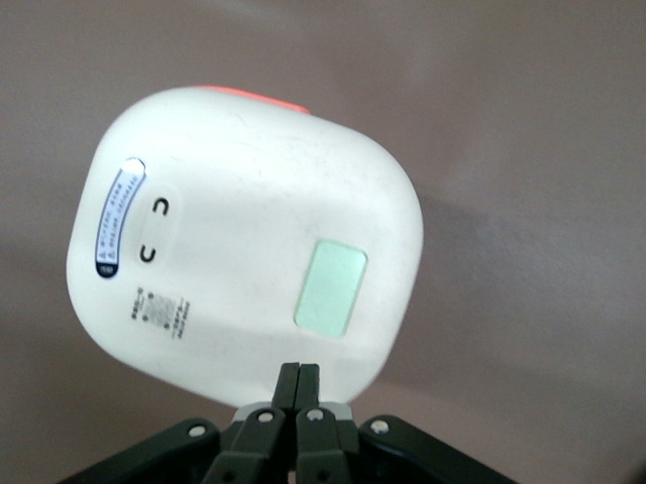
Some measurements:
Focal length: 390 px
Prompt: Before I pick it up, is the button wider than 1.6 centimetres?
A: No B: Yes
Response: B

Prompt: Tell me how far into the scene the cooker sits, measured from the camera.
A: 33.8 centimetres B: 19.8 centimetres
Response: B

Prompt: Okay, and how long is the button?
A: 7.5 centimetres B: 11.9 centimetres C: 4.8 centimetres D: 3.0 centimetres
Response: C

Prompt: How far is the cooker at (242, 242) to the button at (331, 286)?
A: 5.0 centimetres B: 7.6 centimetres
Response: A

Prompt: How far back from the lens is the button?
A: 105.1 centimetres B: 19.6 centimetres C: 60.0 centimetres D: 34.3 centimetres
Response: B

